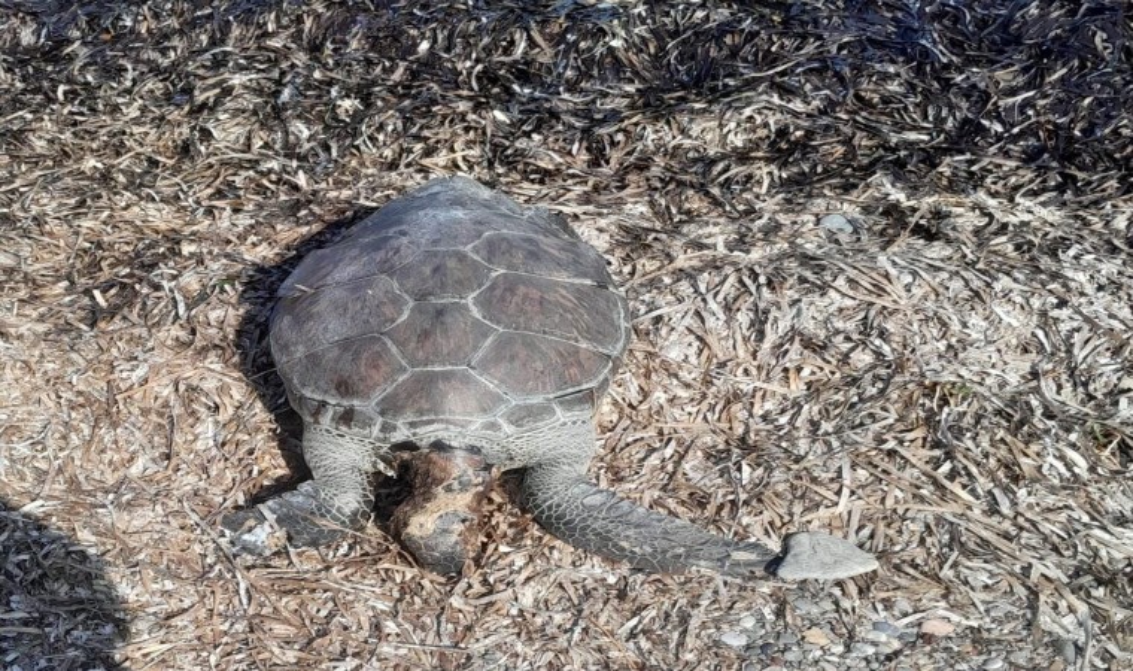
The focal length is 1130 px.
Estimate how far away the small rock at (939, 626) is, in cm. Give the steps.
Edges: (920, 625), (954, 629)
Physical span: about 9.5 cm
Span in pixels = sqrt((954 - 920)^2 + (629 - 625)^2) = 34 px
Distance = focal length * physical span / span in pixels = 1130 * 9.5 / 34 = 315.7 cm
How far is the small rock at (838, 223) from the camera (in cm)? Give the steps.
Edges: (819, 220), (854, 228)
Physical span: about 14.4 cm
Span in pixels = sqrt((854 - 819)^2 + (228 - 220)^2) = 36 px
Distance = focal length * physical span / span in pixels = 1130 * 14.4 / 36 = 452.0 cm
